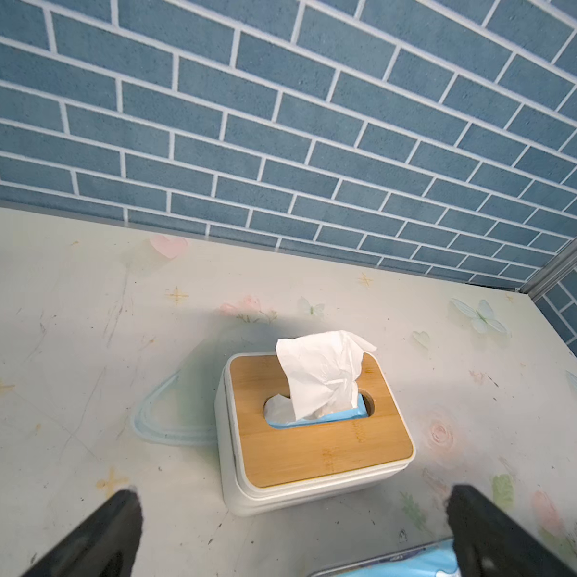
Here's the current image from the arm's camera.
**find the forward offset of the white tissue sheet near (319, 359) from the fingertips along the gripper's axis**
Looks like 15.0 centimeters.

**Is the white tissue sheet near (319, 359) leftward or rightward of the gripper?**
It's right for the white tissue sheet near (319, 359).

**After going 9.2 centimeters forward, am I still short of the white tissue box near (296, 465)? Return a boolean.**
True

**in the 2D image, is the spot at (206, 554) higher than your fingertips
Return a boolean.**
False.

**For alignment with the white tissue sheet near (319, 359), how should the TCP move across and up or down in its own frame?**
The gripper should go 2.0 centimeters right and 6.2 centimeters down.

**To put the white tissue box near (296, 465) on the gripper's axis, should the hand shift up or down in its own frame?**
To aim directly at the white tissue box near (296, 465), the end effector must shift, in its own frame, down.

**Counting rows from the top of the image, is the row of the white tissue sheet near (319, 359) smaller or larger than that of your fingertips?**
The row number is smaller for the white tissue sheet near (319, 359).

